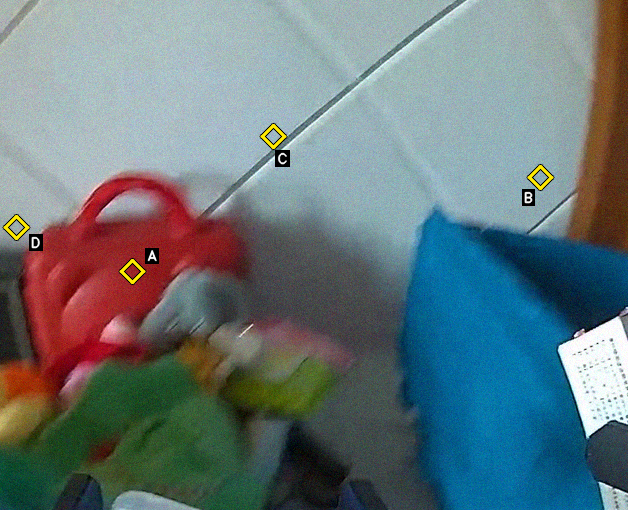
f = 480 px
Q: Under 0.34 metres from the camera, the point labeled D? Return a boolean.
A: false
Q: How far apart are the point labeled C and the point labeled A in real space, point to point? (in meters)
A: 0.294 metres
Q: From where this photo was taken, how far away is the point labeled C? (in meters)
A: 0.690 metres
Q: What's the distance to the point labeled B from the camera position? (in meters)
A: 0.795 metres
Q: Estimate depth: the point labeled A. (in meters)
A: 0.526 metres
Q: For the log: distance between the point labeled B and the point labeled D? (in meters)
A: 0.860 metres
